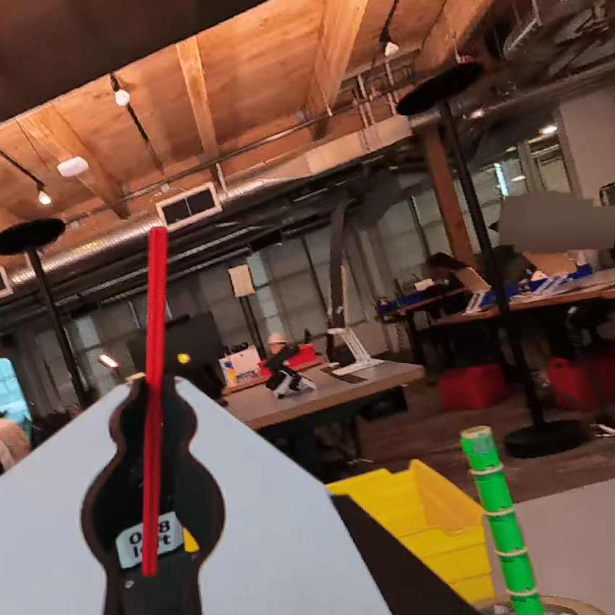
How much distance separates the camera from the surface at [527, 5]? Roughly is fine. Estimated at 244 inches.
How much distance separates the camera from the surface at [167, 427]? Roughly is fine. Estimated at 5 inches.
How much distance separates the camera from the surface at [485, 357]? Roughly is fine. Estimated at 203 inches.
